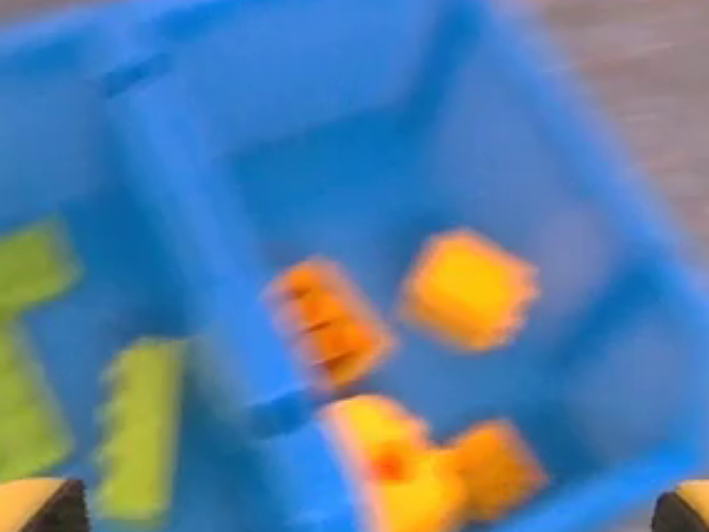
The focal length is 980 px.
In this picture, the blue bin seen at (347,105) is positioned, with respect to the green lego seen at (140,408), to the right.
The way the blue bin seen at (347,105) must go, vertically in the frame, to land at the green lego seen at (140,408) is down.
